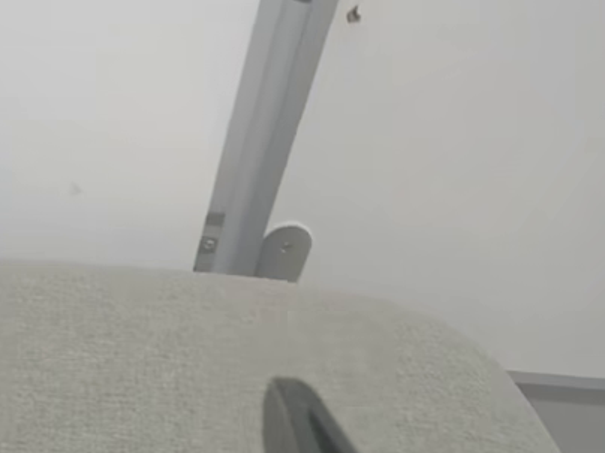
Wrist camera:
### Does the spot at pixel (165, 106) appear deeper in the image than the spot at pixel (538, 53)? Yes or no?
no

### Where along the depth axis is the spot at pixel (481, 247), counting from the camera (millimeters)?
804

### Could you estimate how far the spot at pixel (211, 298) is from the camera (millimeters)?
425

### From the camera, how far is the spot at pixel (113, 23) (millimeters)?
496

### Tell me how far into the scene the spot at pixel (411, 361) sits, measured from the camera. I need it in millimeters.
440

### Taking 600 millimeters as the threshold, is the spot at pixel (355, 378) beyond it from the camera? Yes or no?
no

### How far would I have to move to get from the spot at pixel (355, 378) to the spot at pixel (211, 298) in a straight line (millimeters)?
88

### what is distance between the spot at pixel (113, 23) and the spot at pixel (165, 106)
I need it in millimeters.
75

